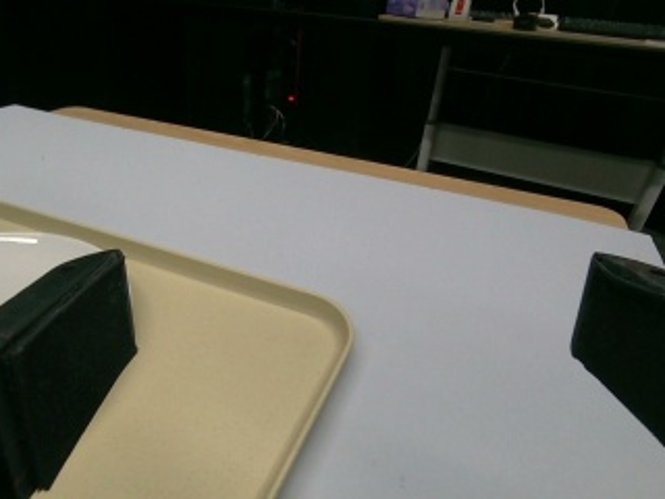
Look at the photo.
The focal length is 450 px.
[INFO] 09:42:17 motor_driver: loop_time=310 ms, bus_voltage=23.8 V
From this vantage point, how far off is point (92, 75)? Estimated at 1310 millimetres.
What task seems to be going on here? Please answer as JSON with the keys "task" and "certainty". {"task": "possibly handling a white dish on a tray with a two-jawed gripper", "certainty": "low"}
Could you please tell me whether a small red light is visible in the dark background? Yes, a small red light is visible in the dark background.
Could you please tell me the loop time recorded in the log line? 310 ms
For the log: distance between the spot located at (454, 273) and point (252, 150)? Roughly 351 millimetres.
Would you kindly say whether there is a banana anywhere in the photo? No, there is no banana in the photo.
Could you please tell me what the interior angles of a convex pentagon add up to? 540 degrees
